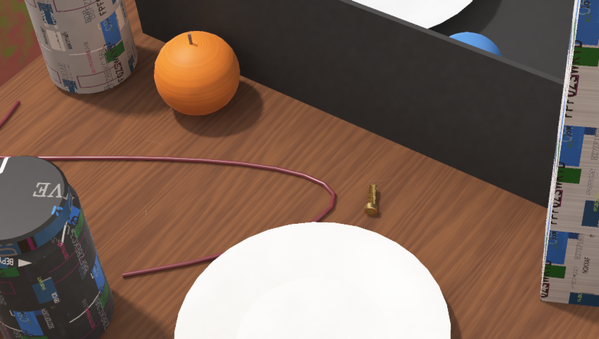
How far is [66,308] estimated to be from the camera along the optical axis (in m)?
0.691

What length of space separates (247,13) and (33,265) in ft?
0.929

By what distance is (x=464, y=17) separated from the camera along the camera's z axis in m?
0.925

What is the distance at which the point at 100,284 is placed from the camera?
71.6 centimetres

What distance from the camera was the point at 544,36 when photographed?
0.901 metres

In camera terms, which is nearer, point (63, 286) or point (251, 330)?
point (63, 286)

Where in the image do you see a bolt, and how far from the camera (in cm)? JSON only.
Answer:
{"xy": [371, 200], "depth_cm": 79.3}

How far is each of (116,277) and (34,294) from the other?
4.25 inches

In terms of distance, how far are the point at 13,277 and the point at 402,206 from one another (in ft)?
0.927

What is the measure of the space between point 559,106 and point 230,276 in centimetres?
24.4

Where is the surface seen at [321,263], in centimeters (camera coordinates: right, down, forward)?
(1.5, 6.4, 75.7)

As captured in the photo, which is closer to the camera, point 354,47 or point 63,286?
point 63,286

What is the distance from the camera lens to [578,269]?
70.0cm

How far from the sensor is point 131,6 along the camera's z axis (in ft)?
3.201

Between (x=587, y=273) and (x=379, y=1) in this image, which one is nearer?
(x=587, y=273)

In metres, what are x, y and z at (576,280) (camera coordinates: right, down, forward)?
(0.176, 0.070, 0.708)

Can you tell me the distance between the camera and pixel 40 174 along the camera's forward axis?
26.40 inches

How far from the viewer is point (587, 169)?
632 millimetres
